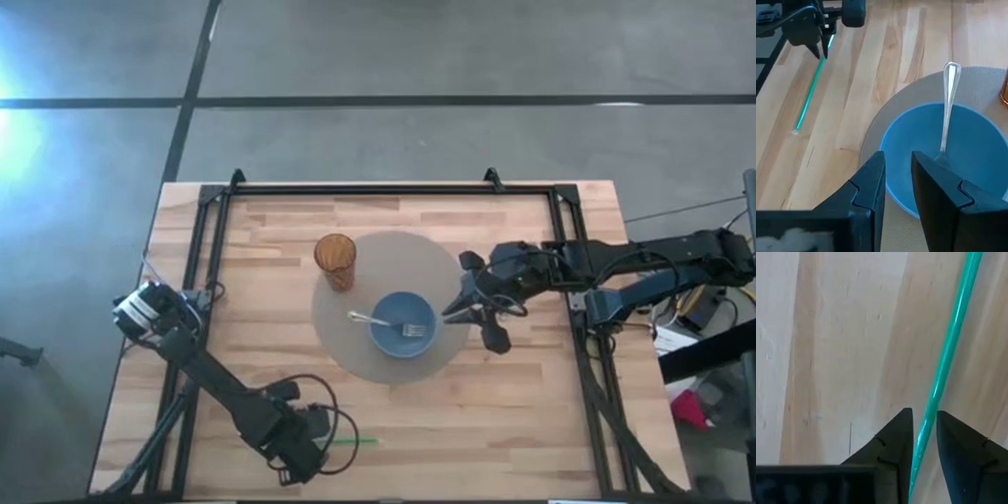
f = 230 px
left or right to line up w/ the green straw at pixel (946, 367)? -> right
Please estimate how far the green straw at pixel (946, 367) lies ahead of the gripper tips along its pointing axis. Measure in cm. -> 1.4
